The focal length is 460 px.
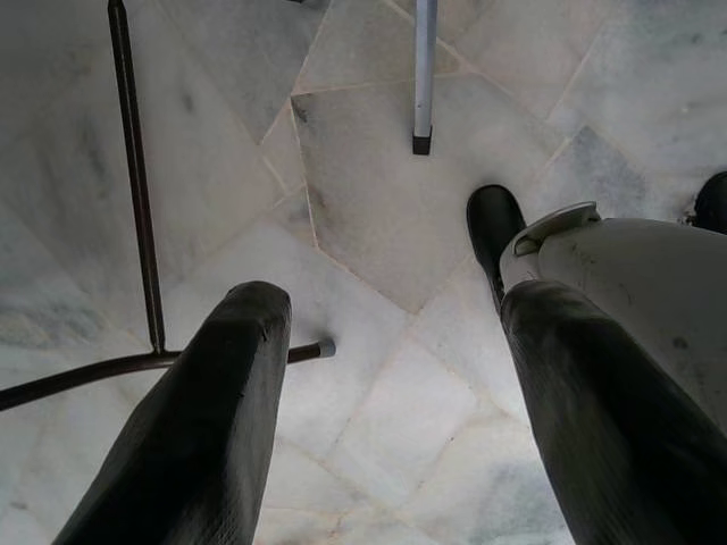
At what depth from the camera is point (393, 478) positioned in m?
0.710

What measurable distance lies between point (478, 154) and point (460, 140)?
0.031 meters

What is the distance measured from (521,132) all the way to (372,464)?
0.528 m

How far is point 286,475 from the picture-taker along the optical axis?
0.738 meters

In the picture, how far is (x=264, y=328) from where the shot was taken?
3.11 inches

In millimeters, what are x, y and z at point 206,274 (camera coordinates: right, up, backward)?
(-242, -5, -688)

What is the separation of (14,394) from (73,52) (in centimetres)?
47.2

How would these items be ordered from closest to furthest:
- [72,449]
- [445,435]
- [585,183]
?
[585,183] < [445,435] < [72,449]

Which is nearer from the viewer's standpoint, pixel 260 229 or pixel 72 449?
pixel 260 229

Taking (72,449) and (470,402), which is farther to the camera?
(72,449)

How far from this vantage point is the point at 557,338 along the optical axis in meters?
0.079

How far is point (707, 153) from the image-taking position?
56.6 centimetres

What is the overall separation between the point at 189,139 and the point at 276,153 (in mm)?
130

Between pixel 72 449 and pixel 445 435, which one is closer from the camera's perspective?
pixel 445 435

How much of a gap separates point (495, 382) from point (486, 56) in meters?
0.435

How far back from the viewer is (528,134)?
23.20 inches

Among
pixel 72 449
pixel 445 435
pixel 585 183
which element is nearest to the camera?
pixel 585 183

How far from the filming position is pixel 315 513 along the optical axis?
746 mm

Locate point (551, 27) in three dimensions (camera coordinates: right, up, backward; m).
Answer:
(0.224, 0.298, -0.562)

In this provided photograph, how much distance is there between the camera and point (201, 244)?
2.229ft

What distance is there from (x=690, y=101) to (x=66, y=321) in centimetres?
94.9

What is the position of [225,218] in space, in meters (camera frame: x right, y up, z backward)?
(-0.206, 0.076, -0.666)

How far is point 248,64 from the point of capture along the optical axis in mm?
620
